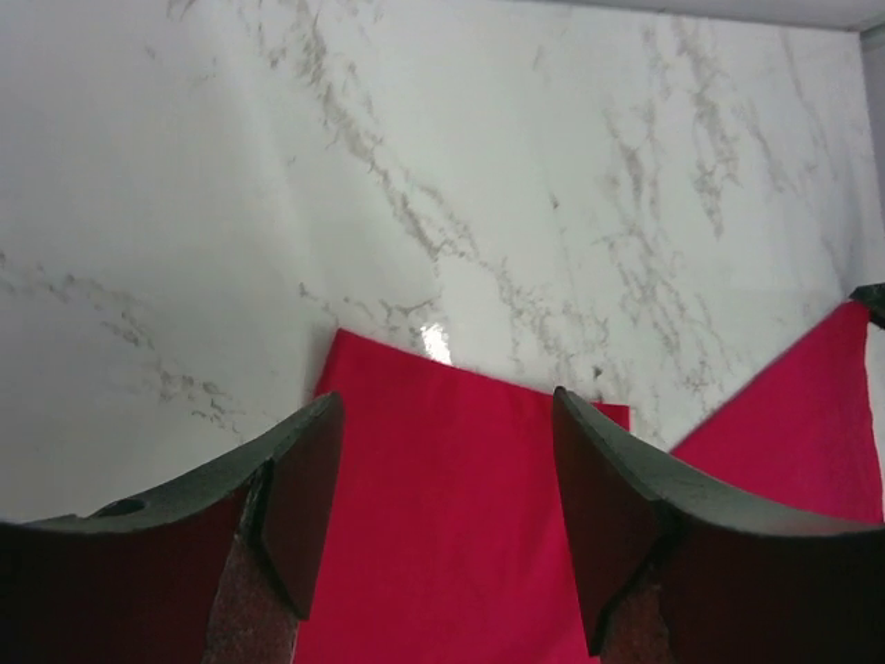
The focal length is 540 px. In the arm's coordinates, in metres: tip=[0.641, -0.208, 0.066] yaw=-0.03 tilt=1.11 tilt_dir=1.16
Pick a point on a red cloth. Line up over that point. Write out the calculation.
Red cloth: pixel (447, 570)
Spot straight below the gripper: (367, 399)
Gap right in the picture ≈ 0.036 m
Gap up in the picture ≈ -0.064 m
Picture right, in the arm's axes = (cos(yaw), sin(yaw)) = (cos(-0.03), sin(-0.03)) = (1.000, -0.030)
Picture up, in the arm's axes = (-sin(yaw), cos(yaw)) = (0.030, 1.000)
Move = gap right × picture right + gap up × picture up = 0.036 × (1.000, -0.030) + (-0.064) × (0.030, 1.000) = (0.034, -0.065) m
Target = tip + move = (0.641, -0.208) + (0.034, -0.065) = (0.675, -0.273) m
Distance to move = √(0.034² + (-0.065)²) = 0.073 m
Lined up already (within 0.02 m)? 0.073 ≥ 0.02, so no
